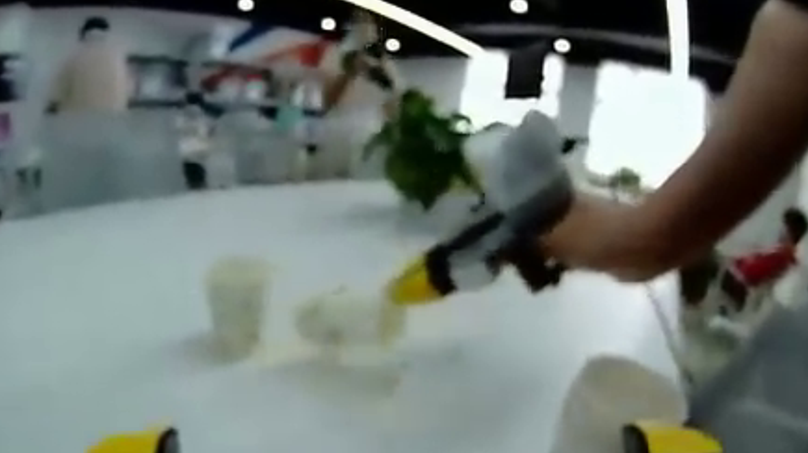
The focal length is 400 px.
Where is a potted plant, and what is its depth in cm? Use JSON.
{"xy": [426, 151], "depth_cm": 81.7}
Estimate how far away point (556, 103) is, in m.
4.778
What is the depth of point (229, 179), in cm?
243.5
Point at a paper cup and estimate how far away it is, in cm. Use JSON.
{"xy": [234, 305], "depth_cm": 33.3}
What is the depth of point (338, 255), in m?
0.663
